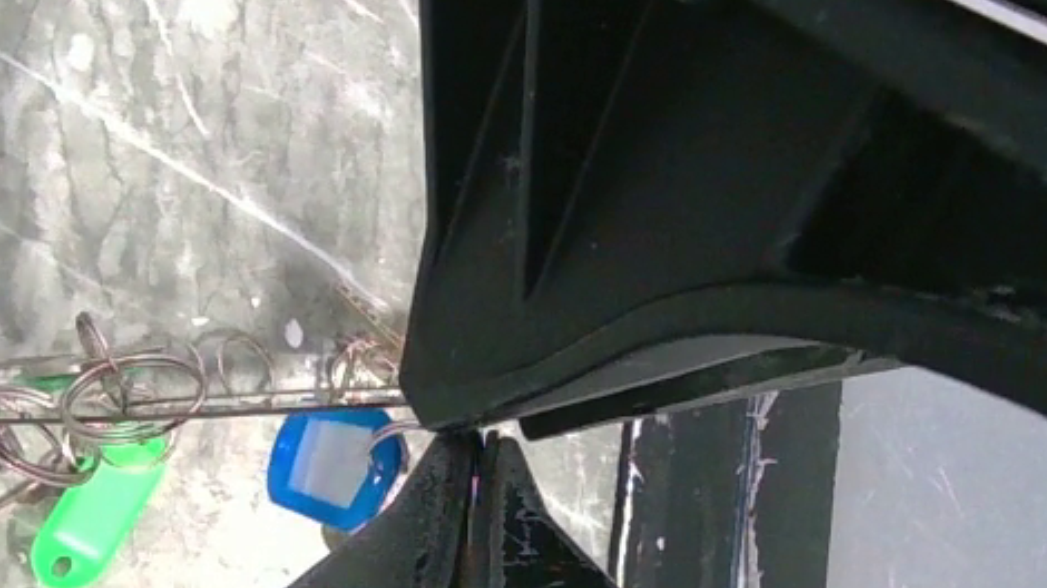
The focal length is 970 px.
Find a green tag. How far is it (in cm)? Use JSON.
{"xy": [96, 511], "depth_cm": 25.4}
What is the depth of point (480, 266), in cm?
12.3
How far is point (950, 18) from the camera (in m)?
0.057
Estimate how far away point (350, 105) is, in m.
0.307
